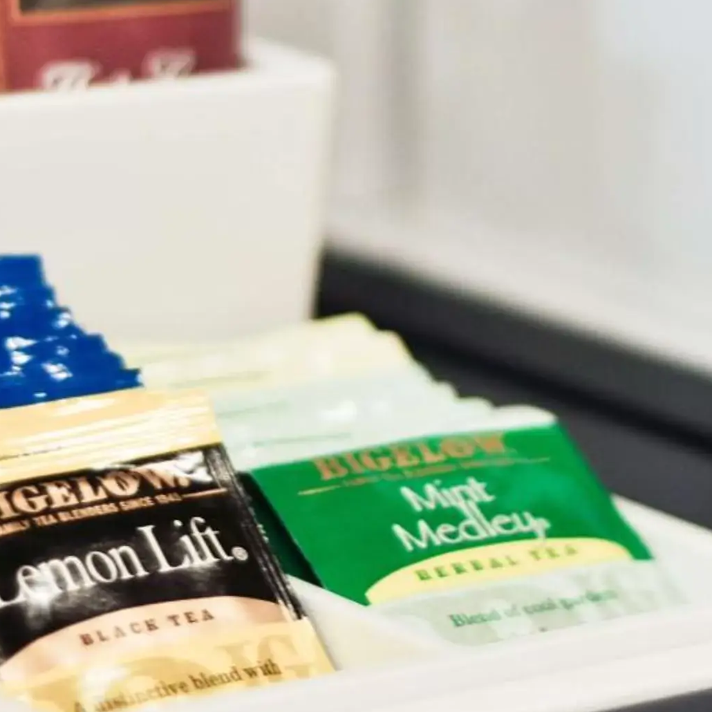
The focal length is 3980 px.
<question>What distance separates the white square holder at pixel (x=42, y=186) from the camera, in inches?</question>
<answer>It's roughly 29.6 in from the lens.</answer>
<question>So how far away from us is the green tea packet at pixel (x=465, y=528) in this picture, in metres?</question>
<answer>Depth: 0.692 m.</answer>
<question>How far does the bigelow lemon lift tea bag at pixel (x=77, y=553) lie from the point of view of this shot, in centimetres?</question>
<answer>64.4 cm or so.</answer>
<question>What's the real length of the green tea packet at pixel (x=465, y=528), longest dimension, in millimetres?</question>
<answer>Looks like 72 mm.</answer>
